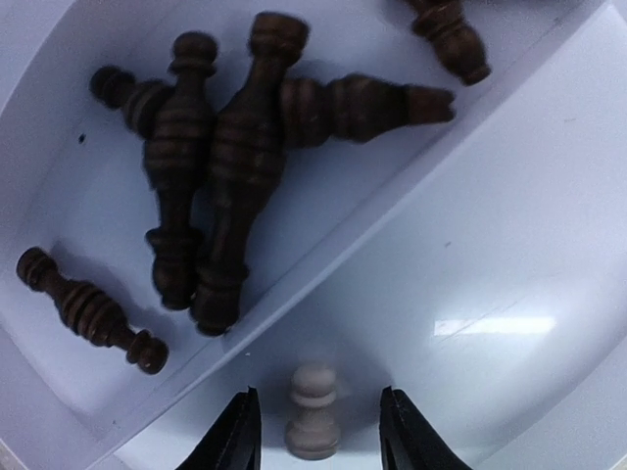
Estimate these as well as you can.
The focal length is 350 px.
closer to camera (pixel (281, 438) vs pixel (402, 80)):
pixel (402, 80)
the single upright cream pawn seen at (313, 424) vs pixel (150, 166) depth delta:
21 millimetres
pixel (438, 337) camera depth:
90 millimetres
